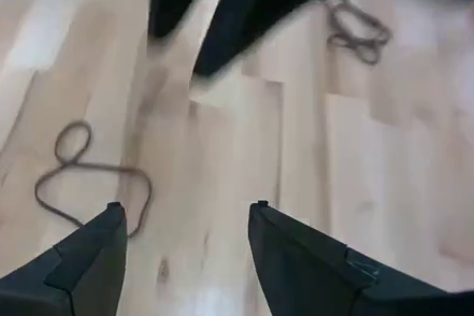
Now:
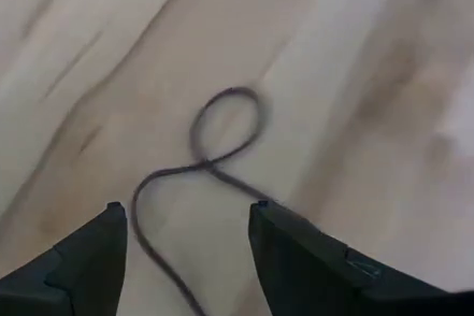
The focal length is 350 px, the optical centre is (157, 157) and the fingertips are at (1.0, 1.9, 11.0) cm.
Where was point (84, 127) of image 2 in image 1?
[0, 173]
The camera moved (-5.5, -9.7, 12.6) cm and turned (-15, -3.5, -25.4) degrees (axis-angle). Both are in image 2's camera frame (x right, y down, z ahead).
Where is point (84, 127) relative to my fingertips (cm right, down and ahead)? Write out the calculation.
In image 1: (0, 173)
Lens distortion: small
Without the rotation = (0, 173) rotated by (15, 3.5, 25.4) degrees = (47, 17)
Disparity in y = 17 - 127 = -110 px
Pixels from centre = 17 - 157 = -140 px
Depth = (focal length * move down - pixels from centre * move ahead) / disparity = (350 * (-9.7) - (-140) * 12.6) / (-110) = (-3395 - (-1764)) / (-110) = -1631 / (-110) = 14.8 cm
Right of the camera = (x - centre x) * depth / focal length = (84 - 157) * 14.8 / 350 = -3.1 cm
Down from the camera = (y - centre y) * depth / focal length = (127 - 157) * 14.8 / 350 = -1.3 cm
From the fingertips = (right, down, depth) - fingertips = (-3.1, -1.3, 14.8) - (1.0, 1.9, 11.0) = (-4.1, -3.2, 3.8) cm
Is that point where the fingertips would close? no
